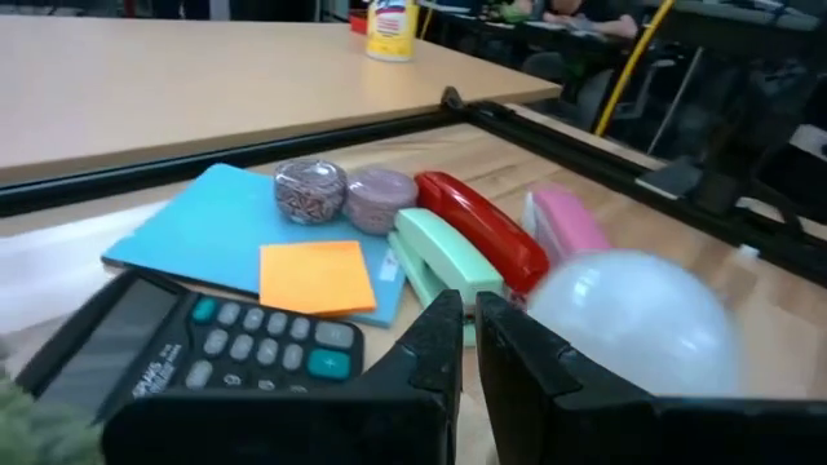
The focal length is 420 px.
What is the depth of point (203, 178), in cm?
38.7
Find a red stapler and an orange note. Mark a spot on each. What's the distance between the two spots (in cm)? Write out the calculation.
Red stapler: at (514, 253), depth ≈ 28.0 cm
Orange note: at (314, 278), depth ≈ 29.5 cm
Offset across the image ≈ 13.9 cm
Depth offset = 29.5 - 28.0 = 1.5 cm
Straight-line distance = √(offset across the image² + depth offset²) = √(13.9² + 1.5²) = 14.0 cm
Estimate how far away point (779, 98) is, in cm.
38.0
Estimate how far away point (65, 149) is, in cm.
40.6
